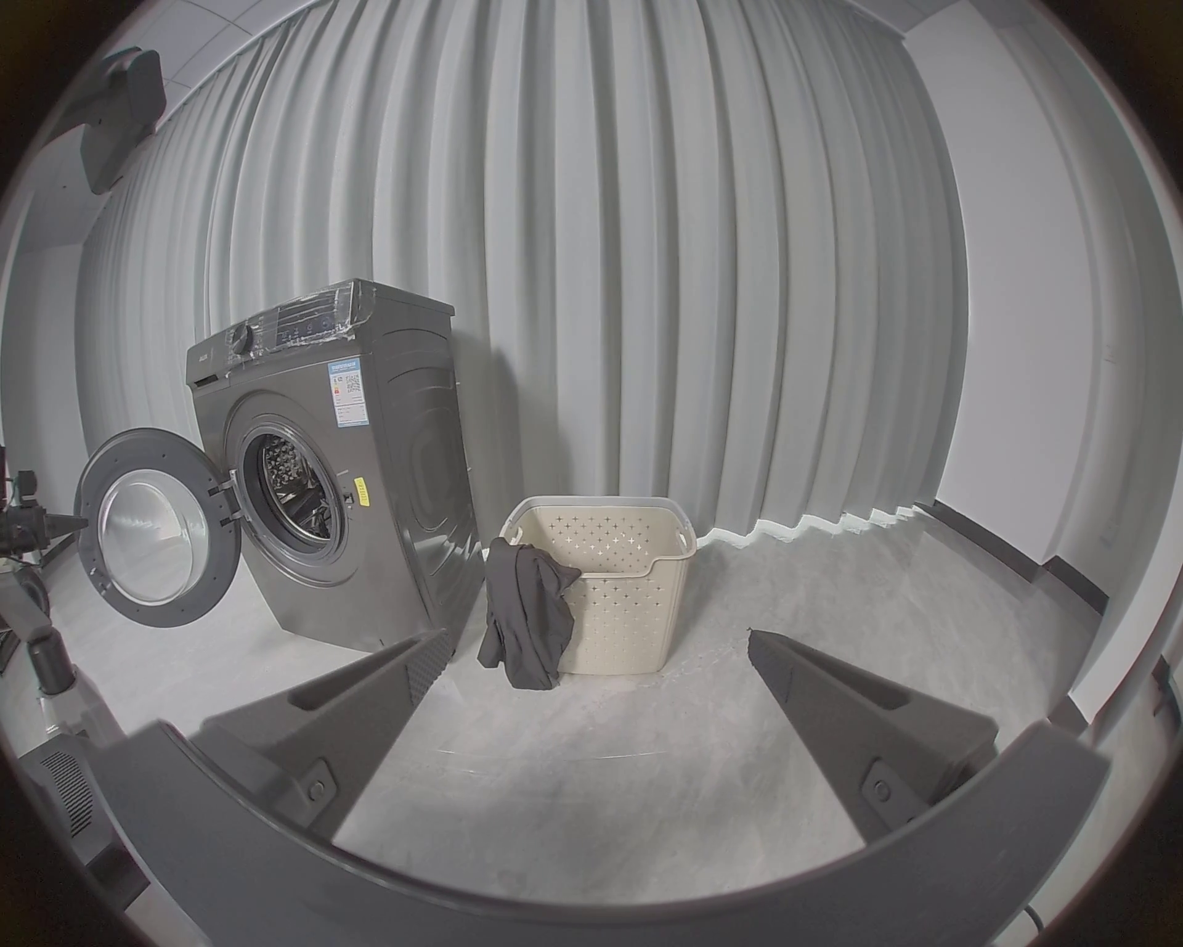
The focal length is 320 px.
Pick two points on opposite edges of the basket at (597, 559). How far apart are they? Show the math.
Actual size ≈ 43.0 cm
Edge pixels: (596, 675), (599, 497)
Apparent size = √((599 - 596)² + (675 - 497)²) = 178 px
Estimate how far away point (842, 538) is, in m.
1.16
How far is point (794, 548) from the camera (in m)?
1.13
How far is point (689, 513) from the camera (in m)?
1.18
